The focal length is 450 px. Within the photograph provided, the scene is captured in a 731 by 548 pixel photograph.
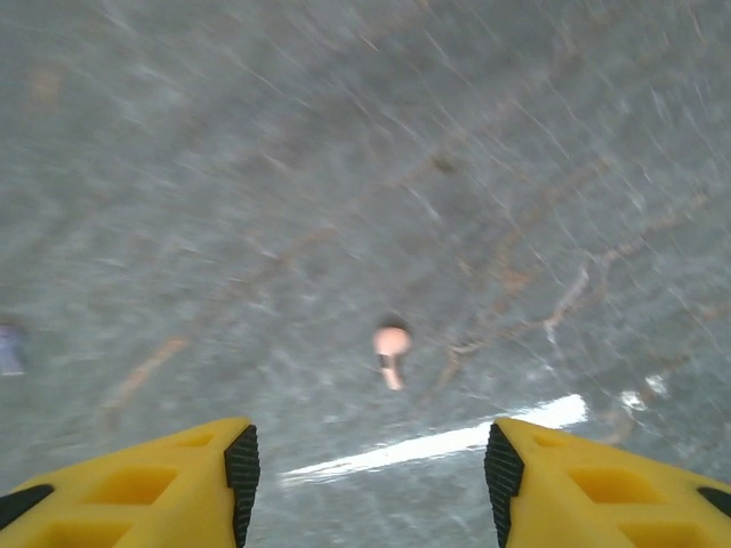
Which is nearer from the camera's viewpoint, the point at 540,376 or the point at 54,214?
the point at 540,376

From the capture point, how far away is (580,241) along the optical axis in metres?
0.208

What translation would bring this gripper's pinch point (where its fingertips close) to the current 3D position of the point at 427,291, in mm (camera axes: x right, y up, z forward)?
(29, 24, 131)

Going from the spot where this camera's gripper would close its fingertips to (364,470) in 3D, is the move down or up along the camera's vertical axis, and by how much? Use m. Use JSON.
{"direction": "down", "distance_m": 0.074}

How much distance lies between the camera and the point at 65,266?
10.55 inches

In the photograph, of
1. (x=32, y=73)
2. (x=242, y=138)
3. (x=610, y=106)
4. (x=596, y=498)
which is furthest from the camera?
(x=32, y=73)

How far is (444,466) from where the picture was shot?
232 millimetres

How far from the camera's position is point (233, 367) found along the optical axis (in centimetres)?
25.1

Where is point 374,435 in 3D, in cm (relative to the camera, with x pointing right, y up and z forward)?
(0.2, -8.8, 23.8)

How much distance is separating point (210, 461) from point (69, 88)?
27.3cm

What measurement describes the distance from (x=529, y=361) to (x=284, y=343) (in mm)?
127

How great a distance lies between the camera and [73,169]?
0.260 meters

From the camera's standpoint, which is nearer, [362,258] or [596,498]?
[596,498]

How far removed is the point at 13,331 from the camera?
28.1 centimetres

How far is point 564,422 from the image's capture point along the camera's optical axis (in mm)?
217

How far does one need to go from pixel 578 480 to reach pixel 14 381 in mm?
341

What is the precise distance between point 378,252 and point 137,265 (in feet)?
0.467

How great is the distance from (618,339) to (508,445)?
15.9cm

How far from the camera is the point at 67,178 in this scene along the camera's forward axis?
26.1 centimetres

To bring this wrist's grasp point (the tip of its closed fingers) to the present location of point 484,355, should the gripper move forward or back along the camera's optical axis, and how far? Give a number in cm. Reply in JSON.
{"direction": "forward", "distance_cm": 12.9}

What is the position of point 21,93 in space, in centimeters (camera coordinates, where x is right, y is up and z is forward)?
(-20.7, 10.5, 26.2)

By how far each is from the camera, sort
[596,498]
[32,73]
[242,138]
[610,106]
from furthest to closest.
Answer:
[32,73] > [242,138] > [610,106] > [596,498]

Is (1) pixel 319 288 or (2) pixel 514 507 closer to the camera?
(2) pixel 514 507

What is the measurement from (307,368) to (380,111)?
13.9 centimetres

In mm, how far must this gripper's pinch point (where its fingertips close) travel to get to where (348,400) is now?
150

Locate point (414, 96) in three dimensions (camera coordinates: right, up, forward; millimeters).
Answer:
(21, 84, 216)

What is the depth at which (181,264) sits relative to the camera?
0.252 metres
